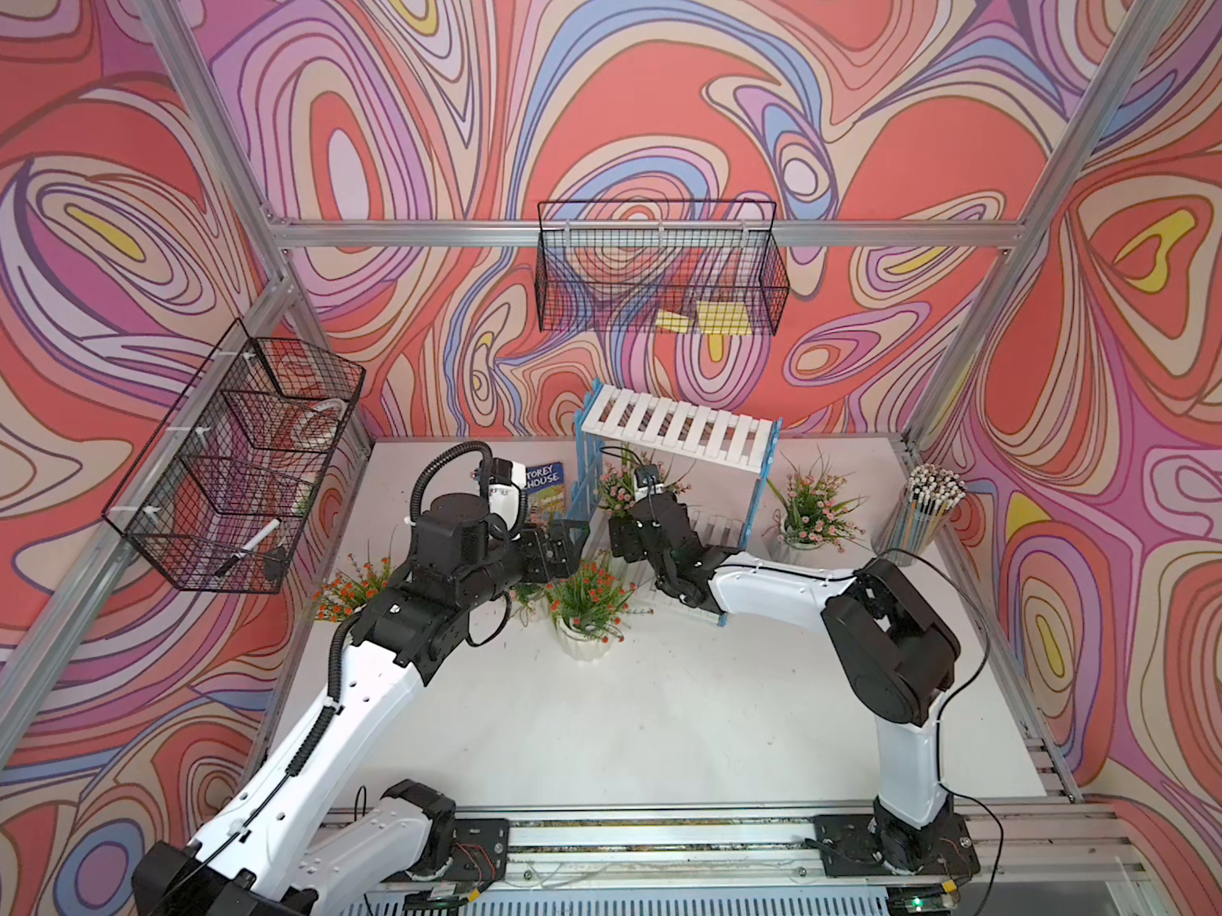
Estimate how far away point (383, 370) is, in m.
1.127
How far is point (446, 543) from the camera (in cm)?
52.4
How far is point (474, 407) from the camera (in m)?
1.200
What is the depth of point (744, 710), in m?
0.865
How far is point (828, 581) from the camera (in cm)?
56.9
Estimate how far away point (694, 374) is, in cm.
115.9
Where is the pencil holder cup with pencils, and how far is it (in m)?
(926, 495), 0.903 m
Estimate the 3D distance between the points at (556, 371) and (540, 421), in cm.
13.4
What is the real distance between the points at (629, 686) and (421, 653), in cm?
46.9
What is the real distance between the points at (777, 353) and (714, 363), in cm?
12.2
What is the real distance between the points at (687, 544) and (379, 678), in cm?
40.6
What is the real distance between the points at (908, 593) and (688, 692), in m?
0.437
